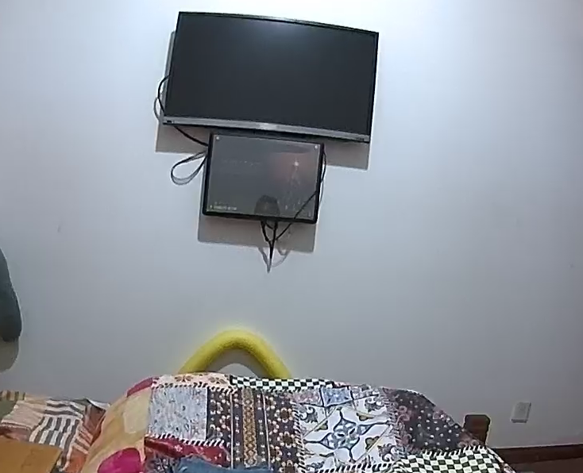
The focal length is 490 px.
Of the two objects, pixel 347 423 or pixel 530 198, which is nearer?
pixel 347 423

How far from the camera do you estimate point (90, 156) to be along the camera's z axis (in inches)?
66.55

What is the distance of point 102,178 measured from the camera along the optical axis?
1.699m

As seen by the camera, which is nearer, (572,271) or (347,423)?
(347,423)

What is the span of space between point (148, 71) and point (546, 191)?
5.442ft

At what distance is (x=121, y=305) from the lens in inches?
67.68

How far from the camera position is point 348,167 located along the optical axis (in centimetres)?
179.1

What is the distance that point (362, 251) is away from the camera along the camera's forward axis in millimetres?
1810

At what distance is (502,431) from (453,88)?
149.7cm

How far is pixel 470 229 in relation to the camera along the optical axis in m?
1.855

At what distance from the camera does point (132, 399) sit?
98.3 cm

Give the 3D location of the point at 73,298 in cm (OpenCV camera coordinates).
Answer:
(-81.9, 20.6, 169.7)

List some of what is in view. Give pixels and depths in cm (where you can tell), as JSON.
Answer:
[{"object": "wall-mounted TV", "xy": [269, 74], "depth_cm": 167.8}, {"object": "patchwork bed", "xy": [374, 463]}]

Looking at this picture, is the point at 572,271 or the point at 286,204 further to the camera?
the point at 572,271

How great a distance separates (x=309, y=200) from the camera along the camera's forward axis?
1.700 meters

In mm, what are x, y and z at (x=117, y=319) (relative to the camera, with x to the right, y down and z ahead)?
(-648, 290, 1719)

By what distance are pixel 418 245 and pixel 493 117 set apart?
0.633 m

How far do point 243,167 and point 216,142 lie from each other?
130mm
